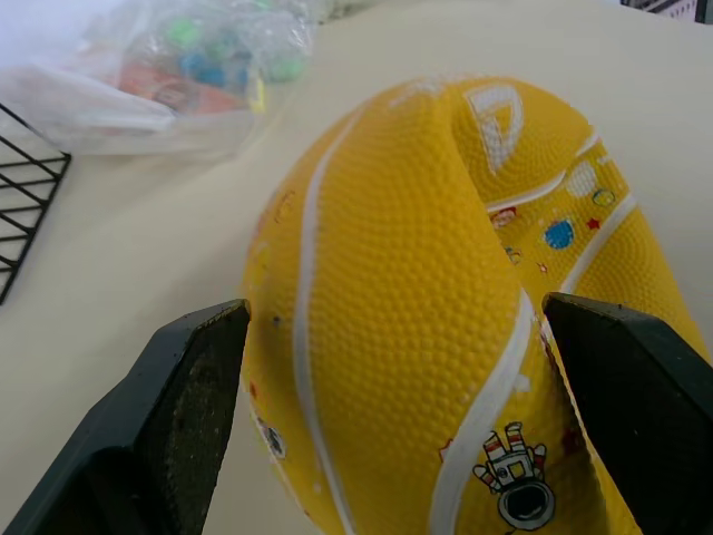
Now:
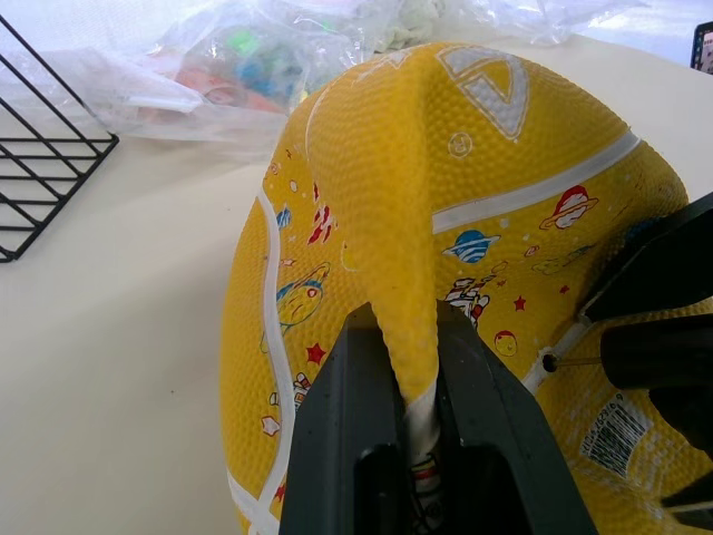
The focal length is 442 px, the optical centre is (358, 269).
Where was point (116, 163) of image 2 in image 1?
[75, 181]
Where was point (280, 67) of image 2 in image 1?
[225, 53]
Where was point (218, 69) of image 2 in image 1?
[161, 64]
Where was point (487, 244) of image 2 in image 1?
moved
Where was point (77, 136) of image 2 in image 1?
[26, 159]
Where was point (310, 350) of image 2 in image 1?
hidden
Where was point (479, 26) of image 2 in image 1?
out of view
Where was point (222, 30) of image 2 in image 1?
[158, 21]
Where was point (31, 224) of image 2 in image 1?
[6, 265]
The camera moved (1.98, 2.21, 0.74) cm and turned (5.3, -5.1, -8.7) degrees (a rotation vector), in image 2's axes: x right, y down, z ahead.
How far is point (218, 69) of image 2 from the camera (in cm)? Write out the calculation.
In image 1: (161, 64)
Lens distortion: small
With the camera's turn undone = (161, 64) rotated by (-5.3, 5.1, 8.7) degrees = (240, 95)
Parallax in y = 95 − 69 = 26 px
Pixels from centre = 95 − 269 = -174 px
Depth = (focal length × move down − pixels from centre × move ahead) / parallax = (442 × 2.21 − (-174) × 0.74) / 26 = (976.82 − (-128.76)) / 26 = 1105.58 / 26 = 42.5 cm
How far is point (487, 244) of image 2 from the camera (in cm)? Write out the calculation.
In image 1: it moved, so can't triangulate
Estimated depth ≈ 11.5 cm
